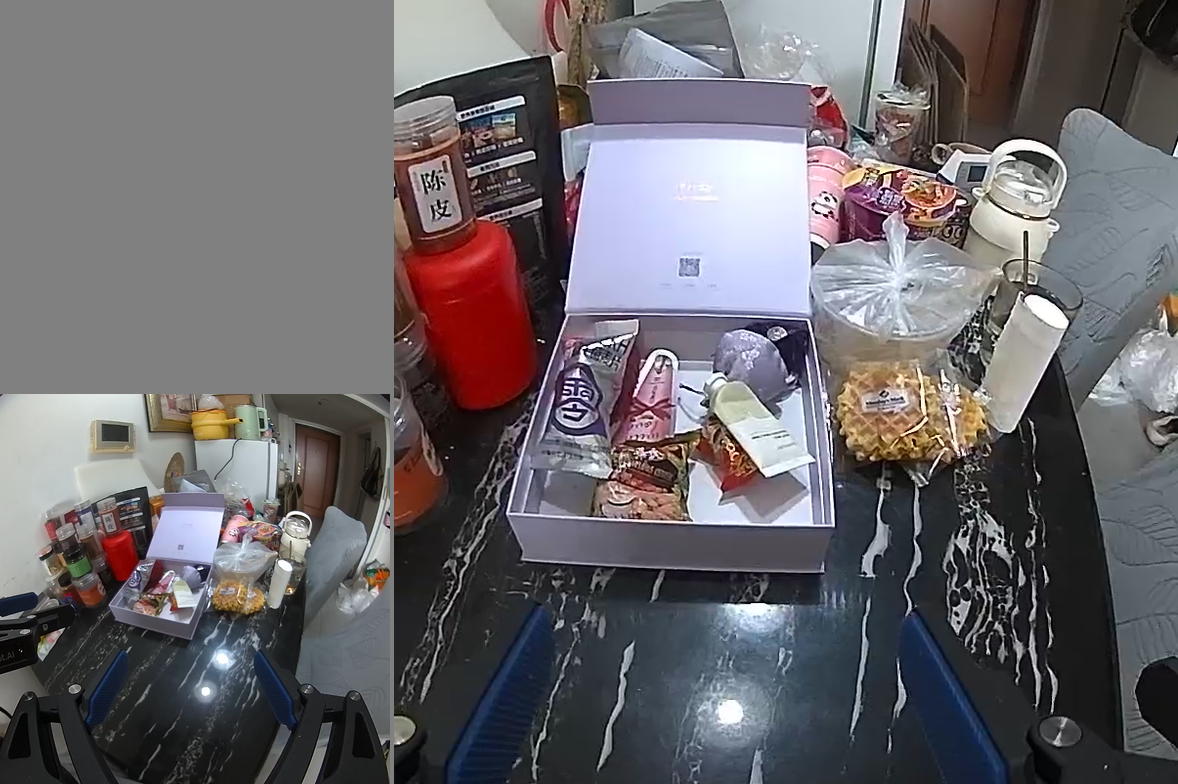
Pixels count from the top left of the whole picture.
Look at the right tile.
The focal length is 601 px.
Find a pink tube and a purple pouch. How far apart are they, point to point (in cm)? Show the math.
Pink tube: pixel (653, 402), depth ~ 51.2 cm
Purple pouch: pixel (749, 367), depth ~ 48.3 cm
Gap in the image plane ~ 8.5 cm
Depth gap = 51.2 - 48.3 = 2.9 cm
Distance = sqrt(gap in the image plane**2 + depth gap**2) = sqrt(8.5**2 + 2.9**2) = 9.0 cm
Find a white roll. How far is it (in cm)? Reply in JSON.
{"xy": [1022, 358], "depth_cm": 46.1}
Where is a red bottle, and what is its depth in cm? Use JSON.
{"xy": [470, 324], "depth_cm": 44.7}
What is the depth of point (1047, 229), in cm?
57.5
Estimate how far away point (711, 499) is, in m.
0.461
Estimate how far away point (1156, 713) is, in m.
0.102
